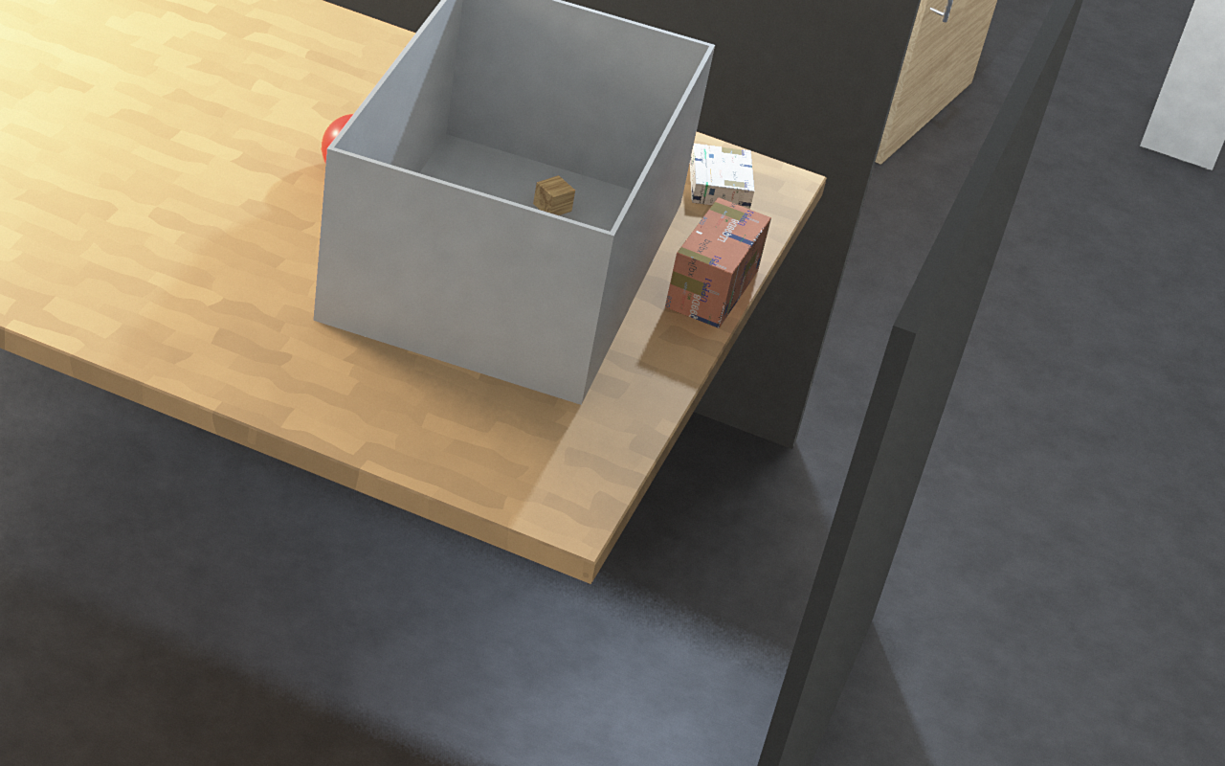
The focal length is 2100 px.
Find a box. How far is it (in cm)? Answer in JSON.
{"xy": [717, 262], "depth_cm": 227.7}
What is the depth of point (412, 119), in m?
2.35
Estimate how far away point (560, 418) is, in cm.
216.1
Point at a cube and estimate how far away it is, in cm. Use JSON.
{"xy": [554, 195], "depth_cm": 239.8}
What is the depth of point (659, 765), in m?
2.72
